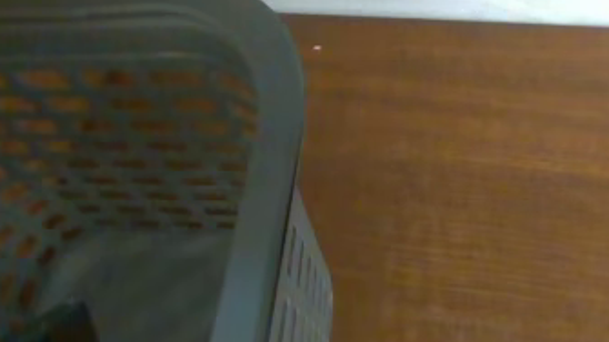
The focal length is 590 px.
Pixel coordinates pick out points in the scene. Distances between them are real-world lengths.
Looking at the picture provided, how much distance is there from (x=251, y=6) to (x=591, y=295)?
0.331 m

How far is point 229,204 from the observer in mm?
455

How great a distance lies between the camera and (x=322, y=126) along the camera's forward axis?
1.780 ft

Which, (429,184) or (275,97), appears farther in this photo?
(429,184)

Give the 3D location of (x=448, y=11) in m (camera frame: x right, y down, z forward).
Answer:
(0.139, -0.154, 0.548)

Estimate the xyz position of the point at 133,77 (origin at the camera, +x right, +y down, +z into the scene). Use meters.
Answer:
(-0.088, -0.050, 0.322)

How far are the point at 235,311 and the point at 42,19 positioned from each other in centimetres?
17.5

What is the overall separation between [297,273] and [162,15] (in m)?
0.147

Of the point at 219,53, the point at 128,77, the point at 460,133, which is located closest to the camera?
the point at 219,53

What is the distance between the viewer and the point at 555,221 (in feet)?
1.471

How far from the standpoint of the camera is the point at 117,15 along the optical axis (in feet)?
0.912

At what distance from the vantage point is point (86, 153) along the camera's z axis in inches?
16.26

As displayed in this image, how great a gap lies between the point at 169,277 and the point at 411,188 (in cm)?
21.3

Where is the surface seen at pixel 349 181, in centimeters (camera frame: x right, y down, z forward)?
(4.1, 0.8, 51.3)

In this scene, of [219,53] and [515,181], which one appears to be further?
[515,181]

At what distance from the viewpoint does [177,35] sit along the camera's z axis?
278 millimetres

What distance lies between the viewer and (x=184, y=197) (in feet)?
1.489

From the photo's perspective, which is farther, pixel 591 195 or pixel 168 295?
pixel 168 295

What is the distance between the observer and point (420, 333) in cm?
44.5

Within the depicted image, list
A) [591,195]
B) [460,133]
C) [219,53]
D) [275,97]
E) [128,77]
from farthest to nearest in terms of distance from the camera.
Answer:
[460,133] > [591,195] > [128,77] > [219,53] > [275,97]

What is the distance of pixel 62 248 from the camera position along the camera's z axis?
53.1cm

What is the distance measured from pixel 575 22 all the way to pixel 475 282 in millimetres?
264

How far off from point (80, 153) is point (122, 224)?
0.128 meters
